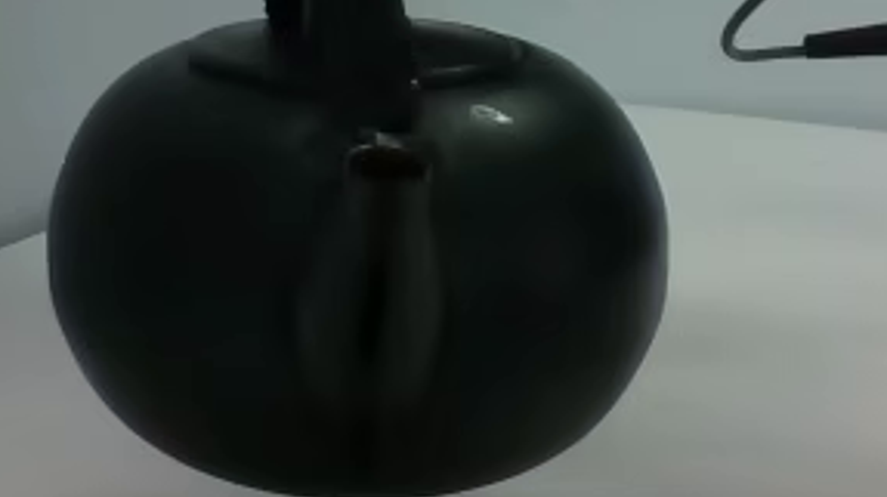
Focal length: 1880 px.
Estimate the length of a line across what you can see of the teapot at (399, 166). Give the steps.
Physical size ≈ 10.5 cm
Endpoints: (163, 53), (662, 292)
Size in the image = √((662 − 163)² + (292 − 53)²) = 553 px
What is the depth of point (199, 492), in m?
0.494
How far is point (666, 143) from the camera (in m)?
0.860
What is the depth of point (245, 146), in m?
0.337
